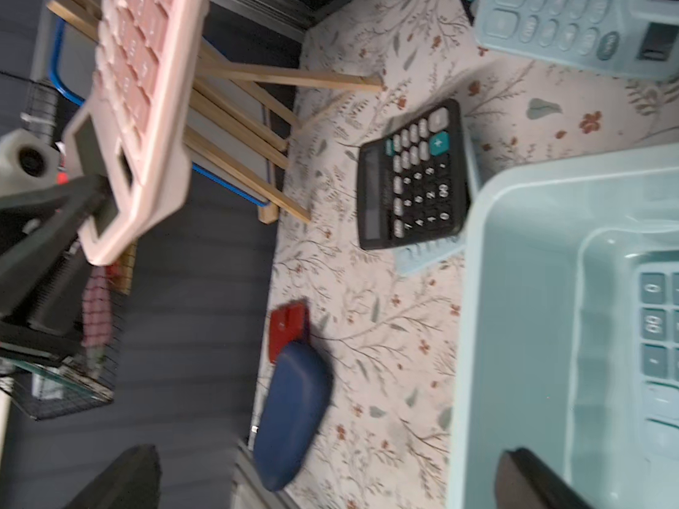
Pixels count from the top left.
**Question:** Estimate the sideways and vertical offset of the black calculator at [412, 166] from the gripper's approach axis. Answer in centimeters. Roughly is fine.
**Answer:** right by 8 / down by 4

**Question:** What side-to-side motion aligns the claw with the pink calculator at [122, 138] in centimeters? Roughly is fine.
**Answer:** left by 11

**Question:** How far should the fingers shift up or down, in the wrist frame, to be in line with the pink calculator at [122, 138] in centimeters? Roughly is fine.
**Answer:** up by 4

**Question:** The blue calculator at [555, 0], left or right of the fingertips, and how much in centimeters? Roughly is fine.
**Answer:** right by 16

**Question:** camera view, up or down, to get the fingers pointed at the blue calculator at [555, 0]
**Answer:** up

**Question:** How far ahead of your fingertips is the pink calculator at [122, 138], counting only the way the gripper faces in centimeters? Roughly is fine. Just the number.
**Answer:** 14

